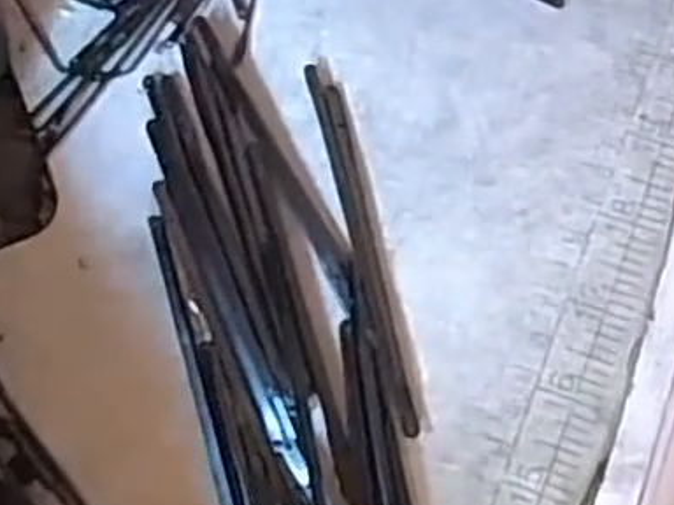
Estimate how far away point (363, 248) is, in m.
0.29
